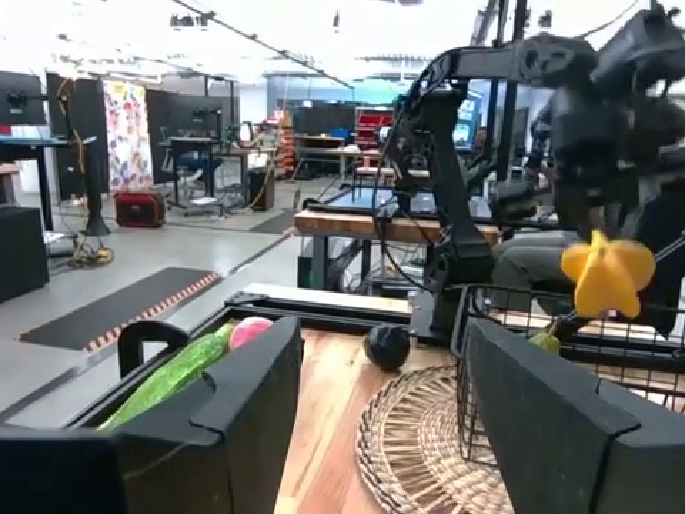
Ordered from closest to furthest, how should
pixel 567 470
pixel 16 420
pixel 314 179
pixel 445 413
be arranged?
pixel 567 470
pixel 445 413
pixel 16 420
pixel 314 179

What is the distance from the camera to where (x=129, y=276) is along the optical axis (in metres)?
3.514

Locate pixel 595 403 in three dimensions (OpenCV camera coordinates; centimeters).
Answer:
(3.6, 2.1, 6.5)

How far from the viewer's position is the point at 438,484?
42.1 cm

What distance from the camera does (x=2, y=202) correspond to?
3.516 meters

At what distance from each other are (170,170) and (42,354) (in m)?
3.782

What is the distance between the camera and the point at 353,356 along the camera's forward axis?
66.3 centimetres

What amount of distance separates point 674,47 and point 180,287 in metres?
3.250

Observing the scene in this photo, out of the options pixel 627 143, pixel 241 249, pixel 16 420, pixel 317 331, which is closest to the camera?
pixel 627 143

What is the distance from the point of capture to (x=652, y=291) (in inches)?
24.79

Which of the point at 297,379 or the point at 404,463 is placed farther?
the point at 404,463

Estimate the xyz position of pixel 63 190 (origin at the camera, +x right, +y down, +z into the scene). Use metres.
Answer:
(-2.668, -0.634, 4.441)

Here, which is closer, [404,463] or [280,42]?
[404,463]

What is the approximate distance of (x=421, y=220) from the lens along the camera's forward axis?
166.0 cm

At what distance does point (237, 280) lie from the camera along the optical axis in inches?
137.40

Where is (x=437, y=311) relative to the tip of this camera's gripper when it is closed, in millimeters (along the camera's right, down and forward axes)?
(133, 64, 597)

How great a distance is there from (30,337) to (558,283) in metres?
2.758

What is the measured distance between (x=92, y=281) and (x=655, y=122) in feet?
12.027

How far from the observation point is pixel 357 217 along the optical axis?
5.760ft

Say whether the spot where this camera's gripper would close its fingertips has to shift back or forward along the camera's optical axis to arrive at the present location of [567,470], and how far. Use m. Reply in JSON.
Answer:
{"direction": "back", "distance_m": 0.043}

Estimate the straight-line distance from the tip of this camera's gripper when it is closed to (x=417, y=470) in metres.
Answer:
0.383

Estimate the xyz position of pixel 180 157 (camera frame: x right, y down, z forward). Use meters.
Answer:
(-1.976, -1.210, 5.676)

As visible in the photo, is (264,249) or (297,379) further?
(264,249)

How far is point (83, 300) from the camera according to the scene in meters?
3.029

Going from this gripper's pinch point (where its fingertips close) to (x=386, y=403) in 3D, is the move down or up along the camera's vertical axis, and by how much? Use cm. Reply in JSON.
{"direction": "down", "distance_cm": 15.4}

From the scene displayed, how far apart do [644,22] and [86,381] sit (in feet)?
7.710

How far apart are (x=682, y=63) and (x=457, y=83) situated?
0.291 meters
